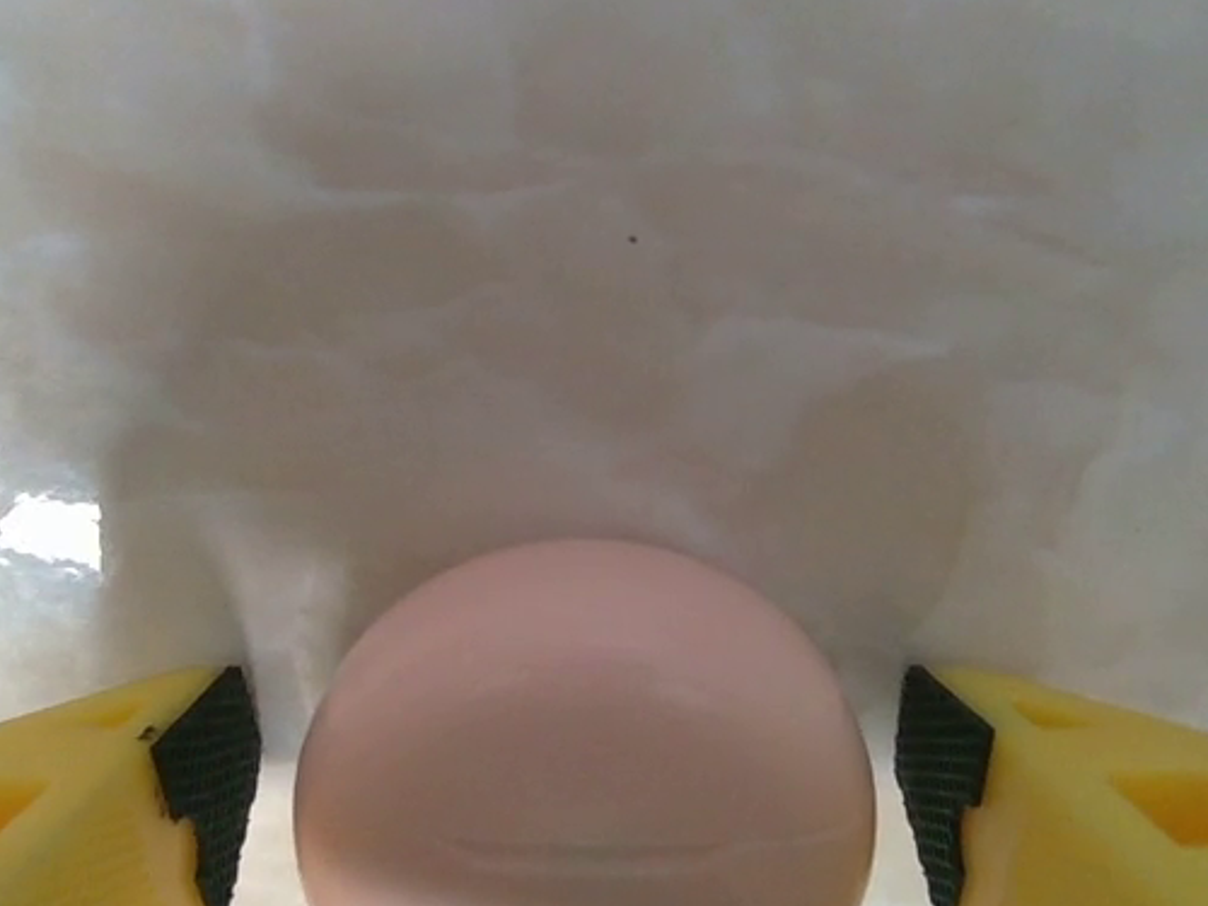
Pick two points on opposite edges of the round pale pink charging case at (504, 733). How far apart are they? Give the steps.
Physical size ≈ 4.6 cm
Edge pixels: (310, 733), (858, 733)
Size in the image = 858 − 310 = 548 px
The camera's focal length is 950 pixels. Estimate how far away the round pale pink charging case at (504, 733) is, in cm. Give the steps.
Distance = focal length × physical size ÷ size in the image = 950 × 4.6 ÷ 548 = 8.0 cm
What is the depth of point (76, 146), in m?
0.08
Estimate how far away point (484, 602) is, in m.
0.08
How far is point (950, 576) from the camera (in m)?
0.09
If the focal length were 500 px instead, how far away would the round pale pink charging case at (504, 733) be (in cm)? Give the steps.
Distance = focal length × physical size ÷ size in the image = 500 × 4.6 ÷ 548 = 4.2 cm
